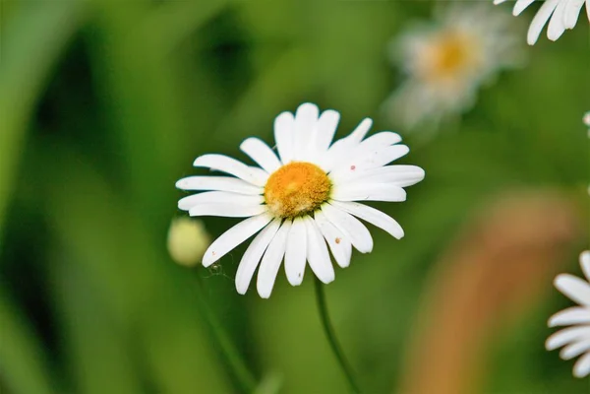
The estimated depth of the pollen disc florets at pixel 296,189 from the camera is 8.6 in.
The distance from the camera to the white daisy flower at pixel 302,196 comes out to 8.5 in.
The white petal at pixel 218,184 appears at a camera distance of 8.9 in.
In camera coordinates, point 385,155 has a depth of 8.3 in.
Point 310,118 has a depth from the camera of 9.2 in.
